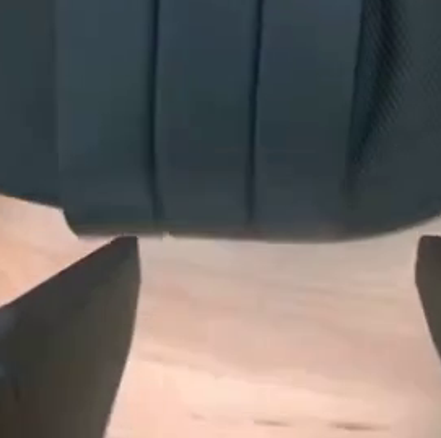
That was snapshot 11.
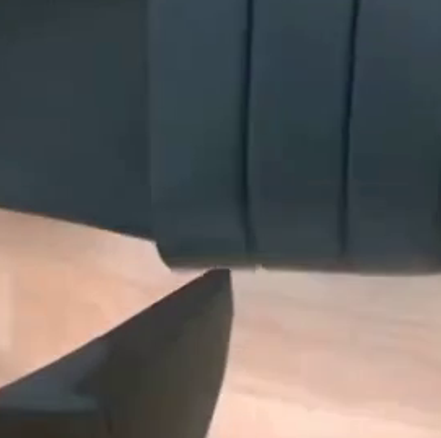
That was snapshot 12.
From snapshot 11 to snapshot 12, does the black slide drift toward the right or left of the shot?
Right
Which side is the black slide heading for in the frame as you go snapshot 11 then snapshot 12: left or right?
Right
